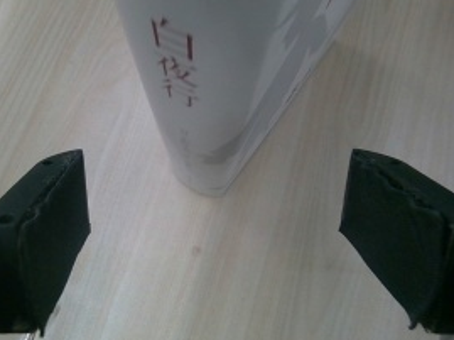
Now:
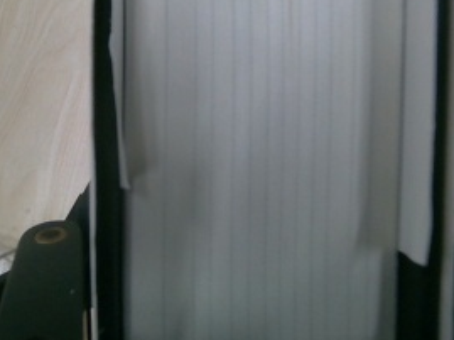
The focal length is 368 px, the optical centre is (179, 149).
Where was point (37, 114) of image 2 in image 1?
[84, 141]
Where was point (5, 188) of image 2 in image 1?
hidden
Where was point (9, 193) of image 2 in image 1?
hidden
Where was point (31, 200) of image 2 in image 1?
hidden
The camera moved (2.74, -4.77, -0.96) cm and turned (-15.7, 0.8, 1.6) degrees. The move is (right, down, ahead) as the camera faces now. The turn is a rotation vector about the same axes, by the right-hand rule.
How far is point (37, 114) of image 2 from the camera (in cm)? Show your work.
Same point in image 1: (84, 141)
Lens distortion: small
With the camera's turn undone = (84, 141) rotated by (15.7, -0.8, -1.6) degrees = (72, 40)
Shift in y = 40 - 114 = -74 px
Pixels from centre = 40 - 149 = -109 px
Depth = (focal length * move down - pixels from centre * move ahead) / shift = (368 * (-4.77) - (-109) * (-0.96)) / (-74) = (-1755.36 - 104.64) / (-74) = -1860 / (-74) = 25.1 cm
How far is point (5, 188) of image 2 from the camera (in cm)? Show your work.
Same point in image 1: hidden, so can't triangulate
Estimated depth: about 25.2 cm
